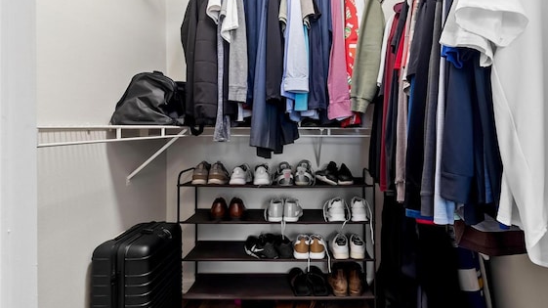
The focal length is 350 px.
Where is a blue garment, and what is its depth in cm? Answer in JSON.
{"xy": [266, 111], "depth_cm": 154.6}
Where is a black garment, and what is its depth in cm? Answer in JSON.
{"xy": [432, 108], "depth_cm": 106.7}
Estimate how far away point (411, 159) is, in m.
1.163
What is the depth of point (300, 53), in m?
1.533
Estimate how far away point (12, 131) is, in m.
0.588
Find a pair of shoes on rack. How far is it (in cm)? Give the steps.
Pixel: (269, 246)
Opposite edges: (244, 245), (292, 248)
Apparent size = √((292 - 244)² + (248 - 245)²) = 48 px
True size ≈ 25.7 cm
Depth = focal length × true size / apparent size = 350 × 25.7 / 48 = 187.4 cm
